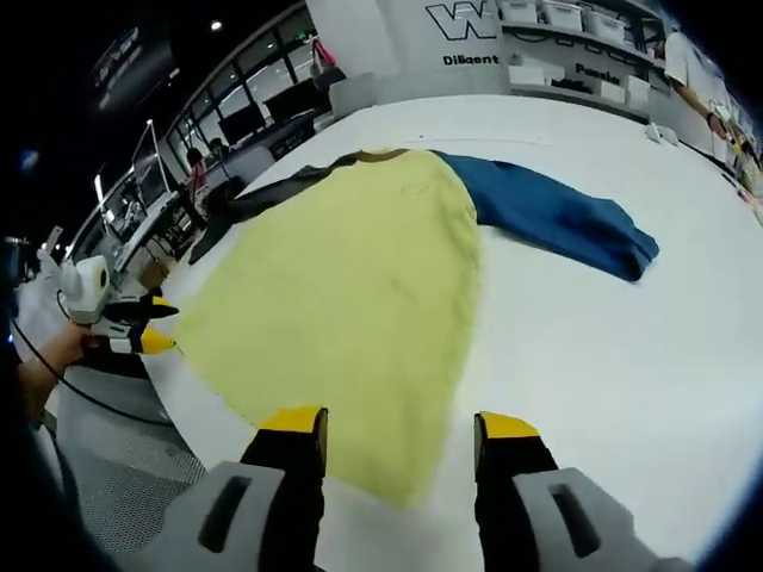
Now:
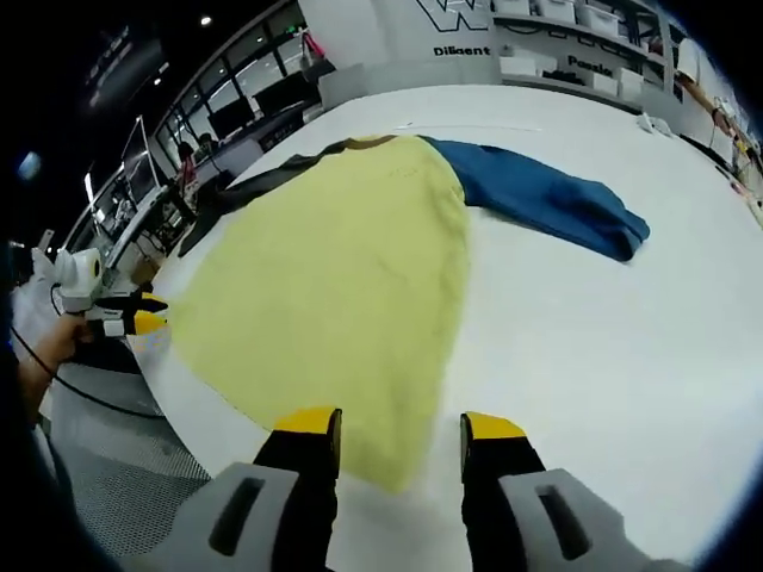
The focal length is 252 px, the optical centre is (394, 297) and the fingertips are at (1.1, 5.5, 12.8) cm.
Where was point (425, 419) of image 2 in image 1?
[435, 439]
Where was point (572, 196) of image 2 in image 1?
[584, 215]
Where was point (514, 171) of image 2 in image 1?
[526, 188]
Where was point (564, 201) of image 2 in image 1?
[575, 221]
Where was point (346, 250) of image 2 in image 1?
[358, 267]
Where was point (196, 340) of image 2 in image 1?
[205, 347]
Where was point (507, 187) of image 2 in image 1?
[519, 206]
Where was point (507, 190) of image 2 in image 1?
[519, 208]
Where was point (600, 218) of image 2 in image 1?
[610, 238]
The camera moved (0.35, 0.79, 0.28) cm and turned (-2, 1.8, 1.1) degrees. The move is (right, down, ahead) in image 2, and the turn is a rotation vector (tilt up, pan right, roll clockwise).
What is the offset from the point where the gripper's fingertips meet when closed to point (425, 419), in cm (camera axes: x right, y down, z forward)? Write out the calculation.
In image 1: (435, 439)
Lens distortion: too large to triangulate
Estimated depth ≈ 12.6 cm
Right of the camera ≈ 1.7 cm
Down from the camera ≈ 6.7 cm
From the fingertips = (right, down, depth) - fingertips = (1.7, 6.7, 12.6) - (1.1, 5.5, 12.8) = (0.6, 1.2, -0.2) cm
Would the fingertips close on that exact spot? maybe
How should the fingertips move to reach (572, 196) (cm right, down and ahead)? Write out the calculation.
In image 1: (584, 215)
Lens distortion: too large to triangulate
Estimated depth ≈ 18.5 cm
Right of the camera ≈ 17.3 cm
Down from the camera ≈ -9.9 cm
From the fingertips = (right, down, depth) - fingertips = (17.3, -9.9, 18.5) - (1.1, 5.5, 12.8) = (16.2, -15.4, 5.7) cm
Would the fingertips close on that exact spot? no
